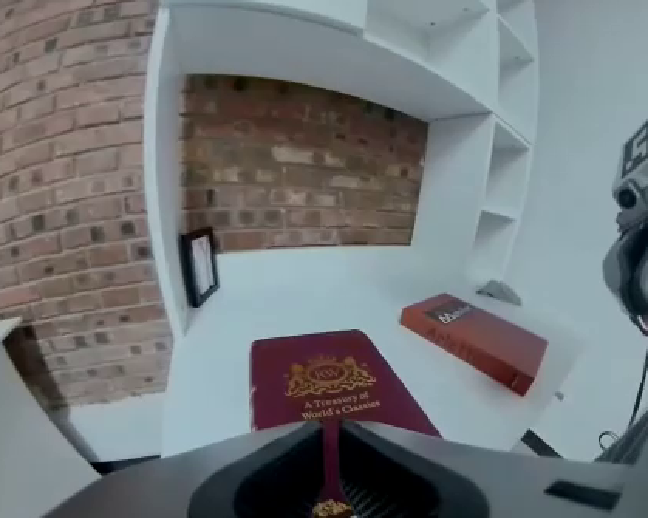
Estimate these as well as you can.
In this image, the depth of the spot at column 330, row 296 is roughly 545 millimeters.
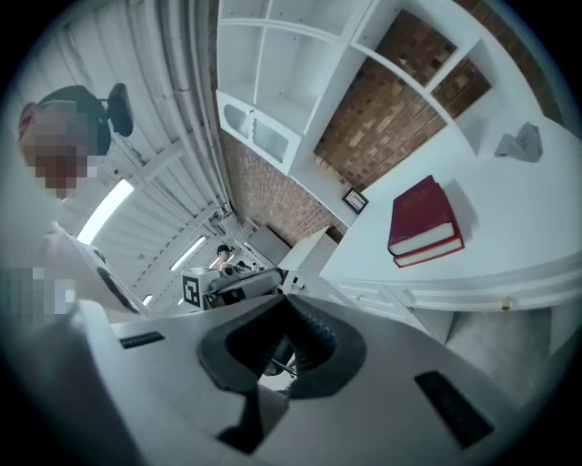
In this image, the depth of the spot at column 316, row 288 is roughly 1757 millimeters.
